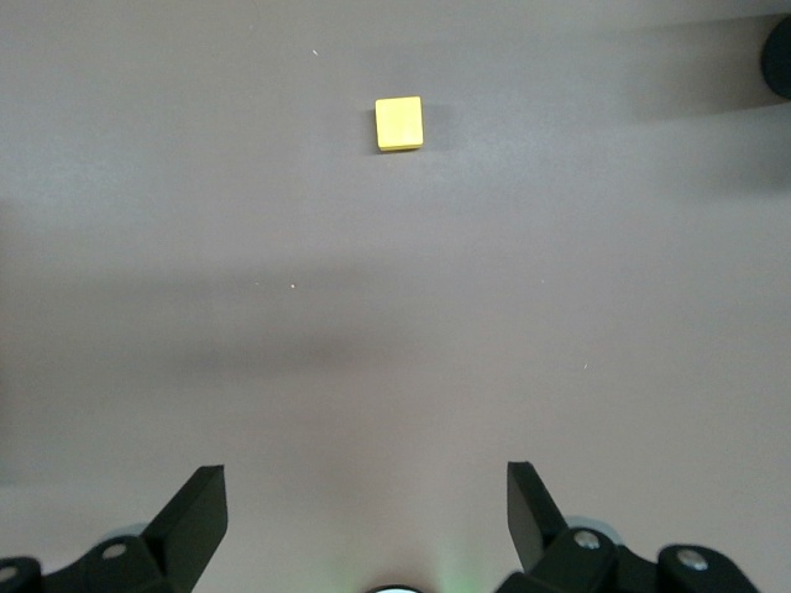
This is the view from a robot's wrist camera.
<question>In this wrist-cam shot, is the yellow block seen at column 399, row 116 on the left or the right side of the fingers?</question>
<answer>Right</answer>
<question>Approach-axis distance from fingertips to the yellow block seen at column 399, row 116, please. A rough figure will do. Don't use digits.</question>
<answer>Thirty-eight centimetres</answer>
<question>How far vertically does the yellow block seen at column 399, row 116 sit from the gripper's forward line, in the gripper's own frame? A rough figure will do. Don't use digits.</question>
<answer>Up: twenty-one centimetres</answer>
